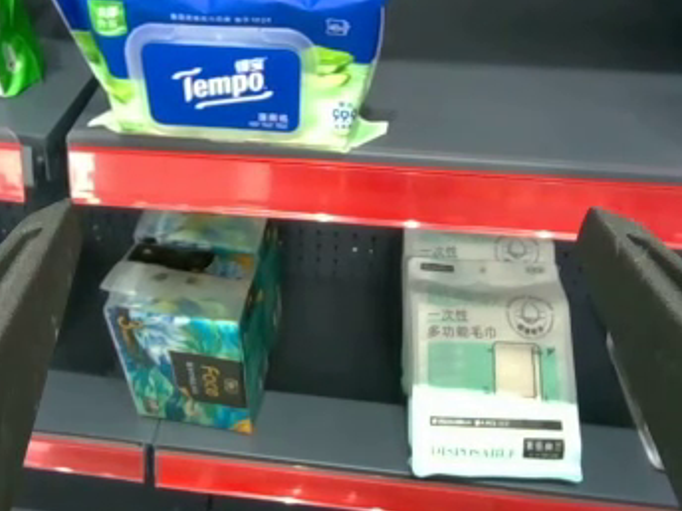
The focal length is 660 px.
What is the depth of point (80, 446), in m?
0.688
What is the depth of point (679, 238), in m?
0.411
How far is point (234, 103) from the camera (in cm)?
39.9
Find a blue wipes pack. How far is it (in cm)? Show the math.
Location: (230, 56)
Endpoints: (81, 51), (374, 61)
Apparent span = √((374 - 81)² + (61 - 51)²) = 293 px
True span ≈ 18.0 cm
Distance from the camera = focal length × true span / apparent span = 660 × 18.0 / 293 = 40.5 cm
